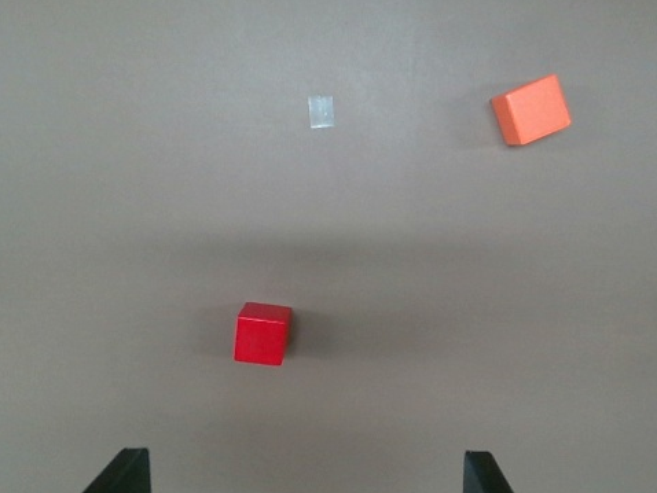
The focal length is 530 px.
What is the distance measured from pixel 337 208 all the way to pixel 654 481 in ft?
1.61

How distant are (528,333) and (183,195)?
39.5cm

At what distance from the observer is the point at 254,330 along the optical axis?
529 mm

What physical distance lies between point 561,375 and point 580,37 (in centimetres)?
35.4

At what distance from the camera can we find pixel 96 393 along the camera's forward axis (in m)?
0.60

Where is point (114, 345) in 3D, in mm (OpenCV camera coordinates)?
(-234, 108, 584)

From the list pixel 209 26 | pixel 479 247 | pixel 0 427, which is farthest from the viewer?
pixel 0 427

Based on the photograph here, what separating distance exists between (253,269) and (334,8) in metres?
0.27

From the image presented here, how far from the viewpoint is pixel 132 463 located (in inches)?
5.49

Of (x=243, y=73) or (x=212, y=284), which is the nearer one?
(x=243, y=73)

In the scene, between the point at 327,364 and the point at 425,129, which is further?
the point at 327,364

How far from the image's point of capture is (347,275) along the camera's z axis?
56.4 centimetres

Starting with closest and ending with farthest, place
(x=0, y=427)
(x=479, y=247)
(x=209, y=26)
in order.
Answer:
(x=209, y=26) < (x=479, y=247) < (x=0, y=427)

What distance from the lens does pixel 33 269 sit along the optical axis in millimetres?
570

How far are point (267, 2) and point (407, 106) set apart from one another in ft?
0.55

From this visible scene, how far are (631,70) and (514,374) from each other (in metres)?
0.34

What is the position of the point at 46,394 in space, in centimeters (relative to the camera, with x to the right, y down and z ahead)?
(-31.7, 16.7, 59.7)

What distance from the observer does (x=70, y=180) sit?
0.55m

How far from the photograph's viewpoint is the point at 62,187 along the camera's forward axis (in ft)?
1.81

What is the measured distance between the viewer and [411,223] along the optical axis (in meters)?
0.55

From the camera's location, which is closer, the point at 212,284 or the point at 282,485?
the point at 212,284

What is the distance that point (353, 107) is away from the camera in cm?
53.1

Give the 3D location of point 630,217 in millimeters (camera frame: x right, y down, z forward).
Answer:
(315, -30, 546)
